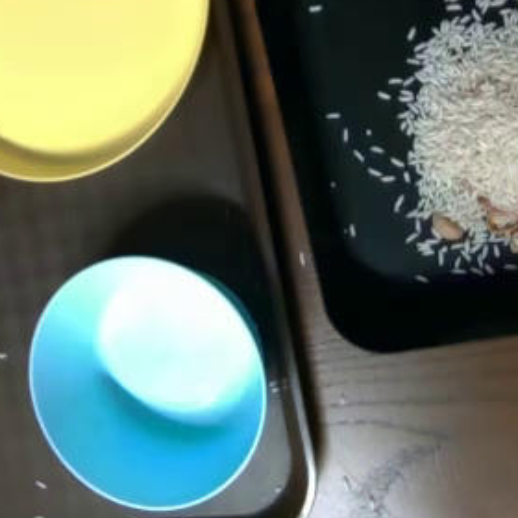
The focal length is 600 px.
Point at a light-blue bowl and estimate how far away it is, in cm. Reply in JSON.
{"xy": [156, 459], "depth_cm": 30.8}
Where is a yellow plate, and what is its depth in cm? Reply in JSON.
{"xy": [58, 8], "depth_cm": 33.7}
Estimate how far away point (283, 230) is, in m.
0.308
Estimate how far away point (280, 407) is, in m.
0.309
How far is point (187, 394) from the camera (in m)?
0.322
